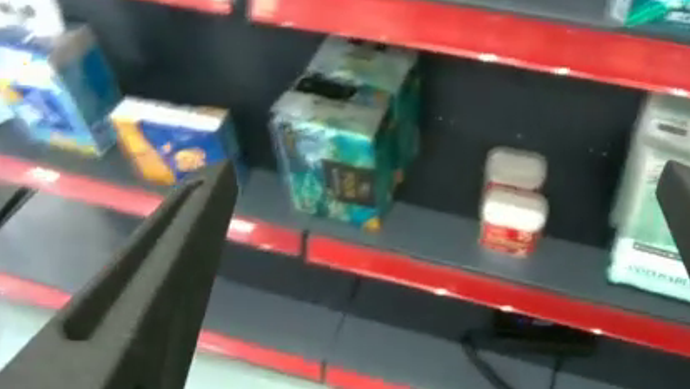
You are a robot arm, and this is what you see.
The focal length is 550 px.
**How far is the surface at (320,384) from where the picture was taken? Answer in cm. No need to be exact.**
Estimated at 107 cm.

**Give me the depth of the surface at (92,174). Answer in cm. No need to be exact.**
About 86 cm from the camera.

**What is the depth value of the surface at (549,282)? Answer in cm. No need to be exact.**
Estimated at 71 cm.

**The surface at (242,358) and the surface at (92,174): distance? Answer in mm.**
They're about 418 mm apart.

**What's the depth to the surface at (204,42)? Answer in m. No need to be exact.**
Somewhere near 0.91 m.

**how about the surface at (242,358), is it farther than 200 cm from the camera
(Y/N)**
N

